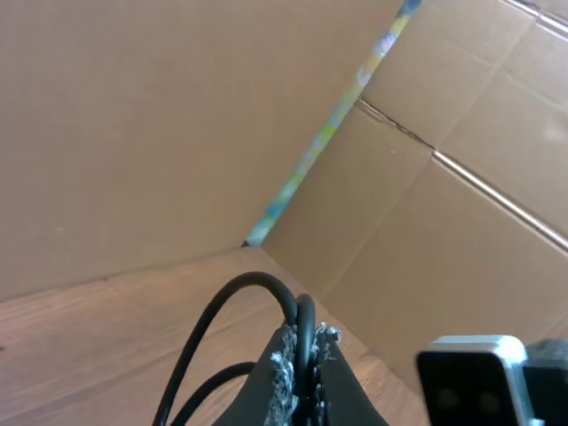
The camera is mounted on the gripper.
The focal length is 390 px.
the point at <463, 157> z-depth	75.4 cm.
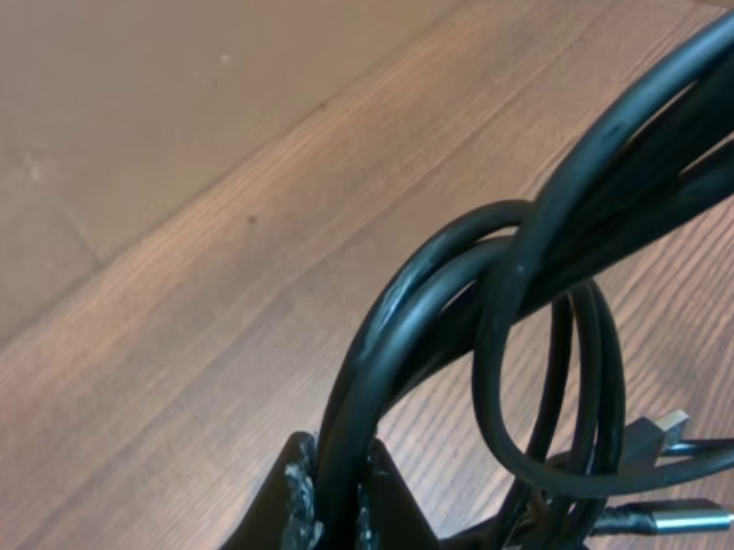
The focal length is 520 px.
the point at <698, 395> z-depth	36.5 cm.
